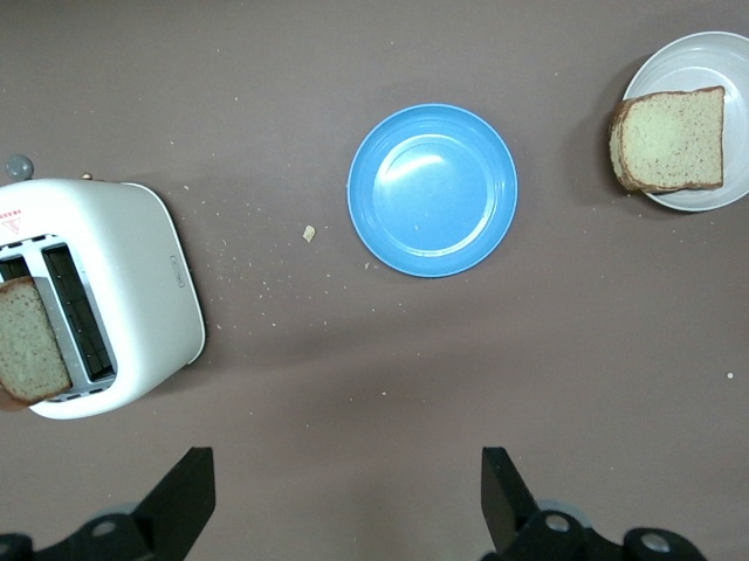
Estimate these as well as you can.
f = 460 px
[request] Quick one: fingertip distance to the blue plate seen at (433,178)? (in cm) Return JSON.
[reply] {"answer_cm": 42.5}
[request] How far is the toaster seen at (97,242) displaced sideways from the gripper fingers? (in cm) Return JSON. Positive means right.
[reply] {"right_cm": -24.0}
